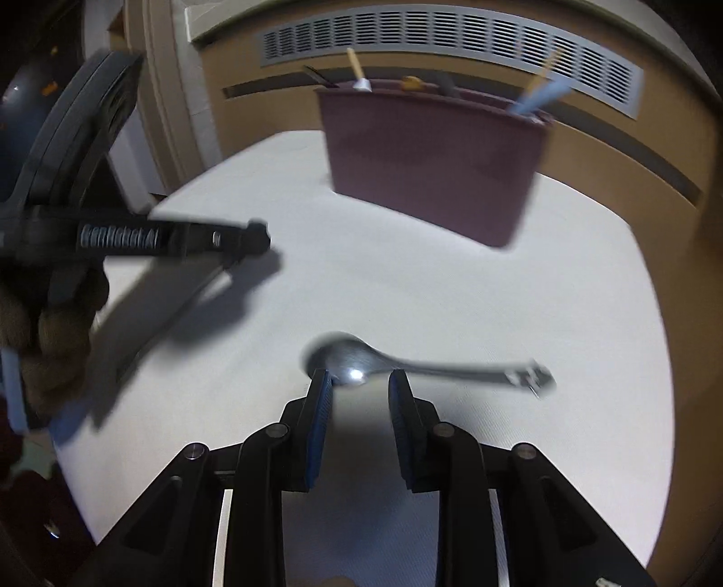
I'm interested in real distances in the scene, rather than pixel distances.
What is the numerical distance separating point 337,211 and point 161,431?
0.694ft

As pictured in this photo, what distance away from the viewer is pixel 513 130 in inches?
4.80

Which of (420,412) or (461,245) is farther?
(461,245)

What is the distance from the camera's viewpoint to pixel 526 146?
0.124m

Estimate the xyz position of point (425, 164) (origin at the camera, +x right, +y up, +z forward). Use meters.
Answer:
(0.047, 0.102, 0.178)

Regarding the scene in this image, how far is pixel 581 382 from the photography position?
0.119 metres

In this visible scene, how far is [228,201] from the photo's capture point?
26.5cm

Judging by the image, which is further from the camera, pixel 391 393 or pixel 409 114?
pixel 409 114

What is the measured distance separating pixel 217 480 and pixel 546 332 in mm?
180

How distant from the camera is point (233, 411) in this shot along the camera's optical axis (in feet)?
0.405

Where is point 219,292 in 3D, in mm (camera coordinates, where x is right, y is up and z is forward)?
(-98, 9, 177)

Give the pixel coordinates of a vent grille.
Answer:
(452, 36)

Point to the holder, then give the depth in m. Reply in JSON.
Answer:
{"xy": [433, 167], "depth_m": 0.176}

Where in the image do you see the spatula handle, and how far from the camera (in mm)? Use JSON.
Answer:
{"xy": [180, 311], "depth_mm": 168}

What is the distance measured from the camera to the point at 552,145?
24.9 centimetres

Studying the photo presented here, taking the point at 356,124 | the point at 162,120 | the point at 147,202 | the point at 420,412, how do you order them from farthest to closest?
1. the point at 147,202
2. the point at 162,120
3. the point at 356,124
4. the point at 420,412

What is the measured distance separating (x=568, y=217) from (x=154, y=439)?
0.394 meters

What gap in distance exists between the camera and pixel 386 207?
0.755 feet

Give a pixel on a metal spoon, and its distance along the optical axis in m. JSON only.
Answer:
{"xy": [429, 365], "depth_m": 0.136}

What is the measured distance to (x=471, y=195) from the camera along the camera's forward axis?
0.570 ft
